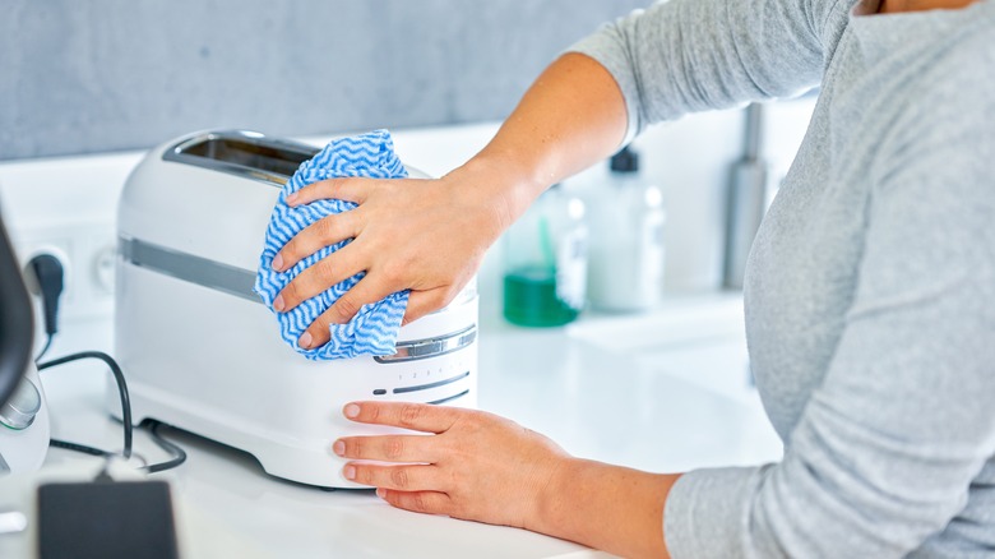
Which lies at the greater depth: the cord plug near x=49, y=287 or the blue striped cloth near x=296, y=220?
the cord plug

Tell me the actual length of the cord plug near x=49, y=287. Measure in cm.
approx. 6.9 centimeters

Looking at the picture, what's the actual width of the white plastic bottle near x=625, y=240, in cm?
approx. 7.3 centimeters

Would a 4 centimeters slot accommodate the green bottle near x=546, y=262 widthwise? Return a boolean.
false

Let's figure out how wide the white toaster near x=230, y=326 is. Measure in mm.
approx. 281 millimeters

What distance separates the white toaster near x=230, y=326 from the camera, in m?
approx. 1.463 meters

